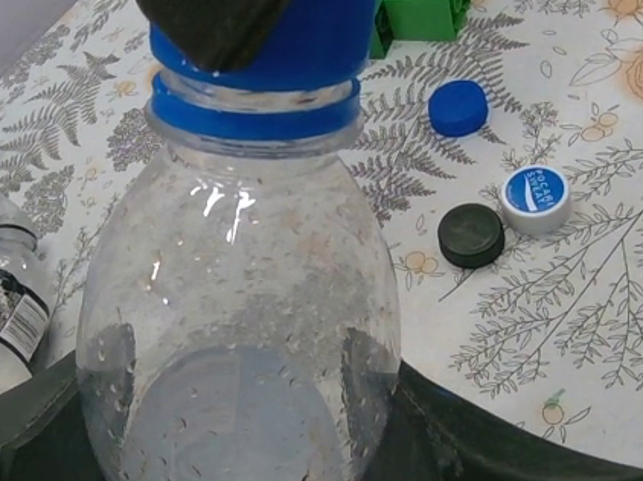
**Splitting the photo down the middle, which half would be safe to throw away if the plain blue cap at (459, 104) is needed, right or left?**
left

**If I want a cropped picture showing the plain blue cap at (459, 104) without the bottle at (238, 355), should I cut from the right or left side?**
left

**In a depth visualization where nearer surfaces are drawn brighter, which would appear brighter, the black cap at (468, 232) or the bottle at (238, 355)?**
the bottle

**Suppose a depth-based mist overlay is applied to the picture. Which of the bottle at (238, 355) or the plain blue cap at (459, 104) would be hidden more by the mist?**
the plain blue cap

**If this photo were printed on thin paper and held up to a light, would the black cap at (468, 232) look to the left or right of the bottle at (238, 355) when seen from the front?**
right

